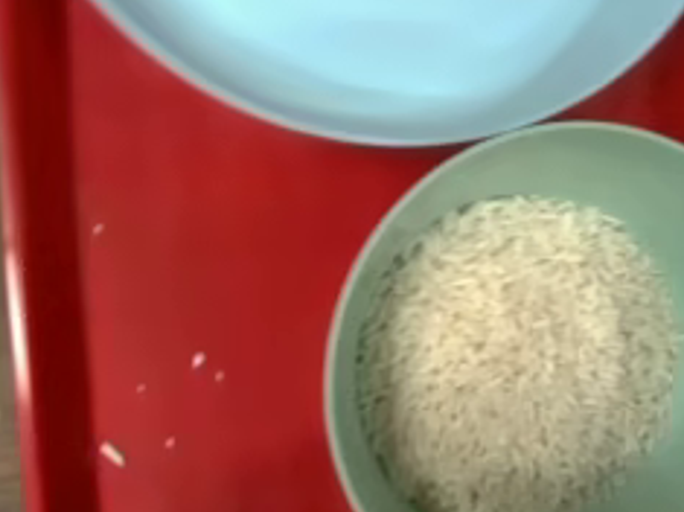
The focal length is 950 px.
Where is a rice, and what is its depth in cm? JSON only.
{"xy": [519, 330], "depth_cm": 24.4}
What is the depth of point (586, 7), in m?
0.255
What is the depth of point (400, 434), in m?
0.243
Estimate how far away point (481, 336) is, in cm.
24.2
